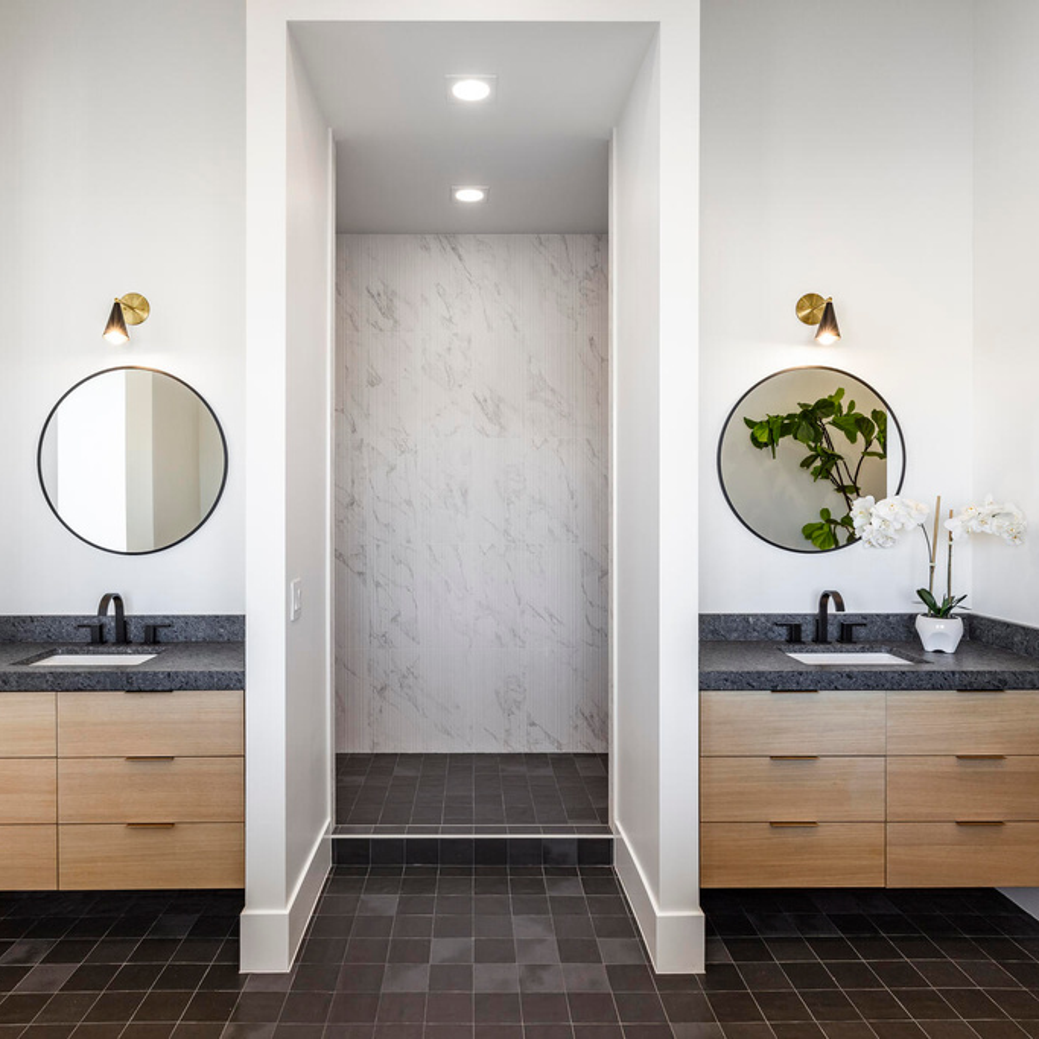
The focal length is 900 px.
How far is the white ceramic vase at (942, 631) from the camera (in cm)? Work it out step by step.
Edges: (914, 627), (963, 627)
True size ≈ 15.6 cm
Size in the image = 963 − 914 = 49 px
Distance from the camera = focal length × true size / size in the image = 900 × 15.6 / 49 = 286.5 cm
